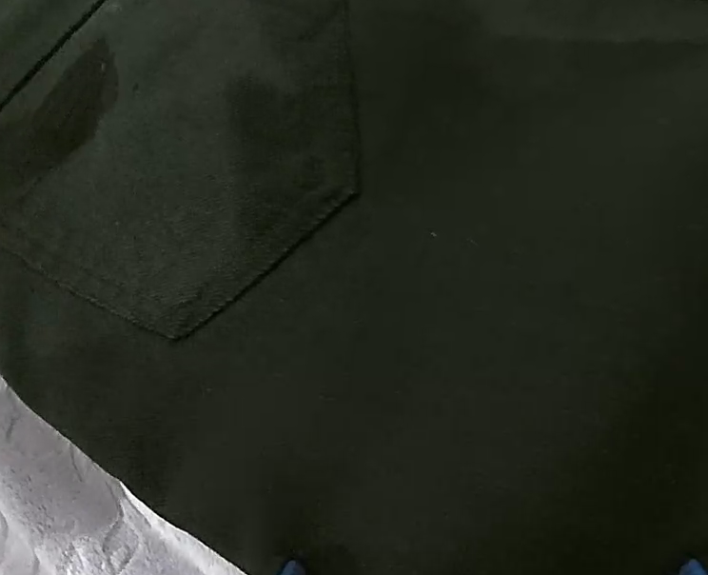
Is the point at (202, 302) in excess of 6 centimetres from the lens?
yes
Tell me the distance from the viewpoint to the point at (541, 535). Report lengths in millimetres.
97 millimetres
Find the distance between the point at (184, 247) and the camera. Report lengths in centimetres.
14.5 centimetres
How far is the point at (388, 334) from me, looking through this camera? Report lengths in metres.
0.120 metres
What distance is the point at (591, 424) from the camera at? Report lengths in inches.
3.9 inches
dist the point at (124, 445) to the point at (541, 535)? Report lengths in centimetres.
11.0 centimetres
